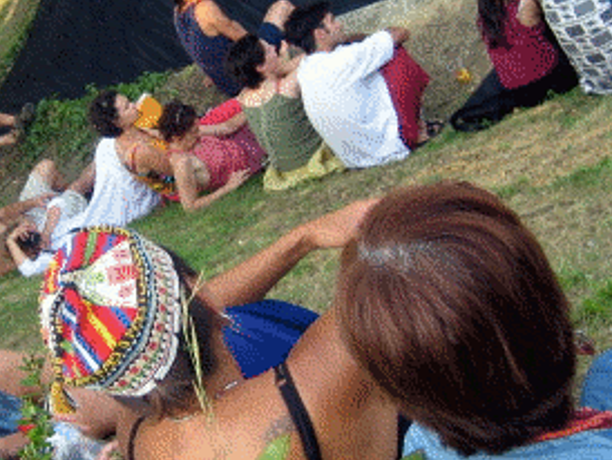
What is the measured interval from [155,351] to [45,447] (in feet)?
1.11

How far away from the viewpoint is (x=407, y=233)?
7.10 feet

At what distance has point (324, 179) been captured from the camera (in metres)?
8.11

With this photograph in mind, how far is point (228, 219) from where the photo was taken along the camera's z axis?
826 cm

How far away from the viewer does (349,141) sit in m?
7.80

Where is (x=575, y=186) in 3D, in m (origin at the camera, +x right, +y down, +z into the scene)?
(1.25, -0.21, 5.80)

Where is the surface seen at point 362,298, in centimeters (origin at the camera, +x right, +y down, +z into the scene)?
(10, 12, 217)

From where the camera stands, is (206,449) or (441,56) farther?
(441,56)

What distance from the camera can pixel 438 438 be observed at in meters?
2.32

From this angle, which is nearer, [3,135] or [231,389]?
[231,389]

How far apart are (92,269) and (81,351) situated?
189 mm

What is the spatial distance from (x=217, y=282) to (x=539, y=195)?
2925 millimetres

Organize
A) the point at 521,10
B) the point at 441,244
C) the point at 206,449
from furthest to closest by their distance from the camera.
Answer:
the point at 521,10 → the point at 206,449 → the point at 441,244

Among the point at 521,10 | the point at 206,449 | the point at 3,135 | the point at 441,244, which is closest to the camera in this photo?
the point at 441,244

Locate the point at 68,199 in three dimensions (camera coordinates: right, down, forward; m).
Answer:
(-1.89, -0.24, 9.27)

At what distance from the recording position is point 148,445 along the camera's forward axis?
2.77 metres

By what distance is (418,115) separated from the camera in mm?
8039

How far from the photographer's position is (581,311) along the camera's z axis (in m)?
4.47

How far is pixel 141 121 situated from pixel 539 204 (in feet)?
13.0

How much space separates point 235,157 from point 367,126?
151cm

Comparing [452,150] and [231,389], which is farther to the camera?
[452,150]

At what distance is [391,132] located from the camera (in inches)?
305

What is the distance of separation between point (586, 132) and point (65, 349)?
4476mm
